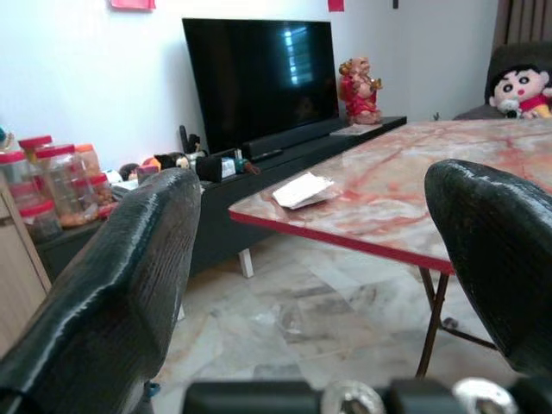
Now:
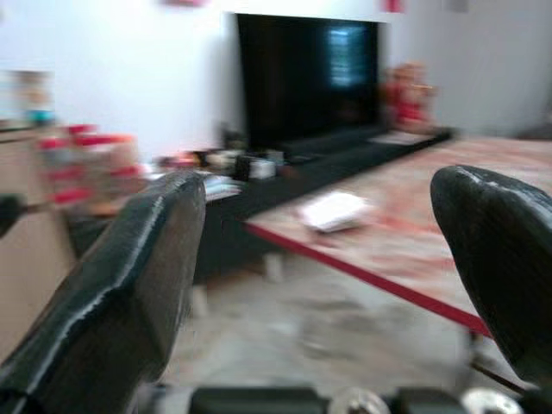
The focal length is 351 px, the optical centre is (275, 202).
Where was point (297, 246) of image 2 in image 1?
[273, 224]
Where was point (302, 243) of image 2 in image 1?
[276, 221]
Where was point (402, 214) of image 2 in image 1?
[361, 188]
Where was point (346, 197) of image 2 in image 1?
[310, 178]
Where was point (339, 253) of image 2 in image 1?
[310, 224]
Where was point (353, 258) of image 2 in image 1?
[323, 226]
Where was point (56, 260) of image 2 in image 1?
[29, 274]
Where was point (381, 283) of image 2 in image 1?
[349, 242]
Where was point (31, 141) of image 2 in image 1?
out of view
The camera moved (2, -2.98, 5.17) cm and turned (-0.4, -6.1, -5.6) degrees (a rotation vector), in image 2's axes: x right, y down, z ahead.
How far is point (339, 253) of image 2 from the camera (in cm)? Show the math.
In image 1: (310, 224)
Lens distortion: small
With the camera's turn undone = (310, 224) rotated by (0.4, 6.1, 5.6) degrees = (346, 227)
Disparity in y = 227 - 253 = -26 px
Pixels from centre = 227 - 202 = 25 px
Depth = (focal length · move down - pixels from centre · move ahead) / disparity = (351 · (-2.98) - 25 · 5.17) / (-26) = (-1045.98 - 129.25) / (-26) = -1175.23 / (-26) = 45.2 cm
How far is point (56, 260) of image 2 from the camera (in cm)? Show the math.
In image 1: (29, 274)
Lens distortion: small
With the camera's turn undone = (29, 274) rotated by (0.4, 6.1, 5.6) degrees = (76, 246)
Disparity in x = 76 - 56 = 20 px
Pixels from centre = 76 - 275 = -199 px
Depth = (focal length · move right - pixels from centre · move ahead) / disparity = (351 · 2 - (-199) · 5.17) / 20 = (702 - (-1028.83)) / 20 = 1730.83 / 20 = 86.5 cm
